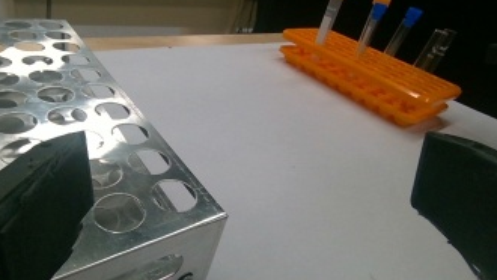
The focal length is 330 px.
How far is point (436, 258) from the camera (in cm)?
24.0
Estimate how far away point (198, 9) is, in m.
1.820
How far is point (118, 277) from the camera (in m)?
0.125
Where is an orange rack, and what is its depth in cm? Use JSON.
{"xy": [399, 91], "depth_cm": 40.1}
